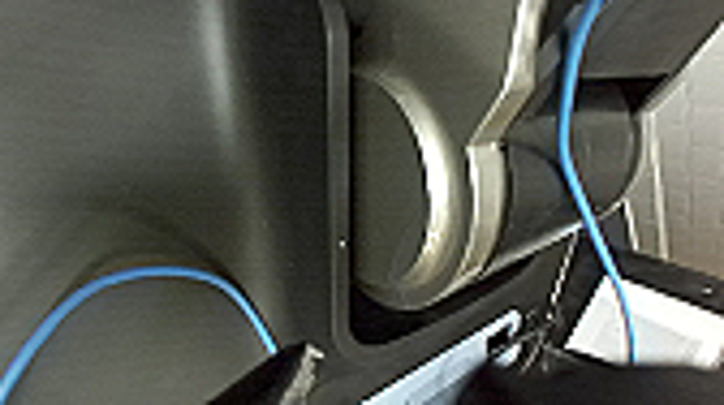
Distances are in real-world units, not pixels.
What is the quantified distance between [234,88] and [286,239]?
0.239ft

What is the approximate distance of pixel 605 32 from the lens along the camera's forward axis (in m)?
0.126

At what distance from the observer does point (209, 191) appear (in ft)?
0.567

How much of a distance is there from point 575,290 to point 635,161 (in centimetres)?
76.3

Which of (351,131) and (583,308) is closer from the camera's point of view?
(351,131)

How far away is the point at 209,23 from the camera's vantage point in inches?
6.30

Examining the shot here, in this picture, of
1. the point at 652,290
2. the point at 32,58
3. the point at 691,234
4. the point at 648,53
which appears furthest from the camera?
the point at 691,234

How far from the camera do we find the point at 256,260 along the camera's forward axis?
19.0 cm

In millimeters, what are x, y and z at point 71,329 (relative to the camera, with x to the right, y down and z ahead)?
(-109, 45, 147)

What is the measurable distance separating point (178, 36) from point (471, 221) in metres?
0.136

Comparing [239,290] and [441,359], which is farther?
[441,359]

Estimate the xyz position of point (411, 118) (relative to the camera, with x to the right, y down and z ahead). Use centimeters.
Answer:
(2.0, -3.4, 14.1)

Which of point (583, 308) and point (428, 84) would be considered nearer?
point (428, 84)

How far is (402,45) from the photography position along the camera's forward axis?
0.144 meters

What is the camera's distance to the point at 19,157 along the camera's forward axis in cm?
13.2

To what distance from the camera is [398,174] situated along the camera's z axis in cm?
15.4

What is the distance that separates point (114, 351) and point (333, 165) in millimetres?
119

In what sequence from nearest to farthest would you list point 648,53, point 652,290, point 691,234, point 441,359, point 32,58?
point 32,58 < point 648,53 < point 441,359 < point 652,290 < point 691,234

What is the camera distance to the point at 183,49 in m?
0.157

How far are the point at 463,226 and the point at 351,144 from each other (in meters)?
0.063

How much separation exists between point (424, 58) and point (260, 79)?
0.071 meters

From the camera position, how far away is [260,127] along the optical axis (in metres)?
0.173

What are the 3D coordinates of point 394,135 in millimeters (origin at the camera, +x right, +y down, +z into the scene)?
(14, -30, 150)
